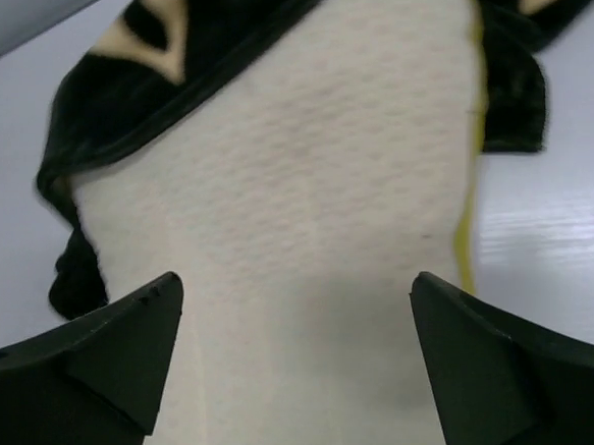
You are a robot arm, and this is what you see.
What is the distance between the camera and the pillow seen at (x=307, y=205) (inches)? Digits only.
11.1
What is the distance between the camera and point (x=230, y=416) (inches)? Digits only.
12.3
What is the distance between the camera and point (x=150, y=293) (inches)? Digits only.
4.6
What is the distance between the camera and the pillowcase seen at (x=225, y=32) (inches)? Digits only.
10.0
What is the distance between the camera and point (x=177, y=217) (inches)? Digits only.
12.7
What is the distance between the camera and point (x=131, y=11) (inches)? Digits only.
10.5
